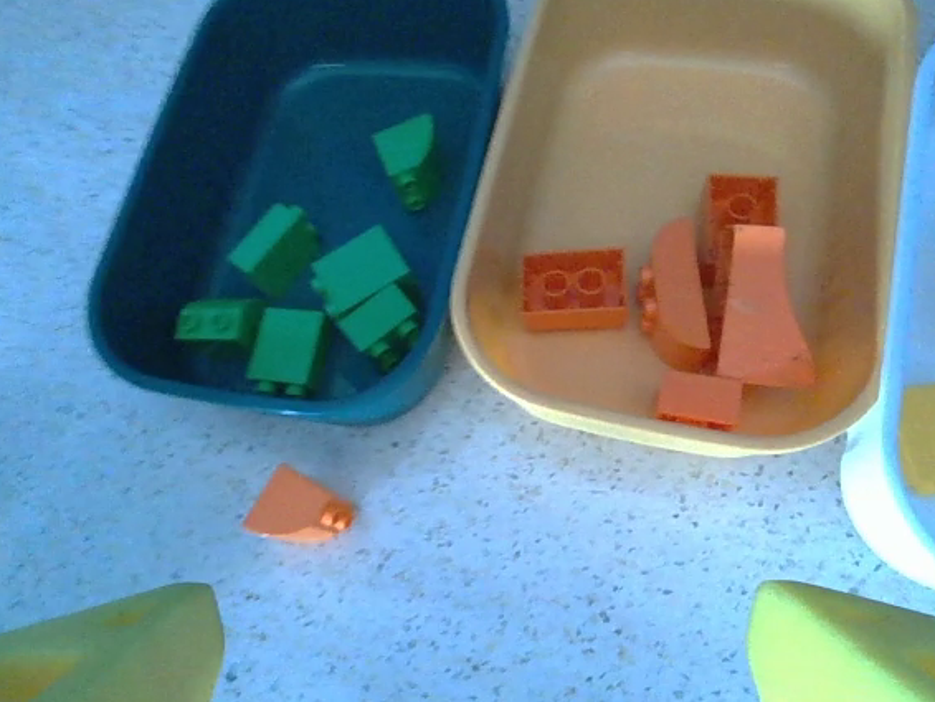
In image coordinates, the gripper lies on the following side of the orange lego located at (x=572, y=289): left.
The gripper lines up with the red-orange lego located at (x=696, y=400) by moving to the right.
The way the orange lego located at (x=572, y=289) must go, vertically in the frame, to land at the red-orange lego located at (x=696, y=400) is down.
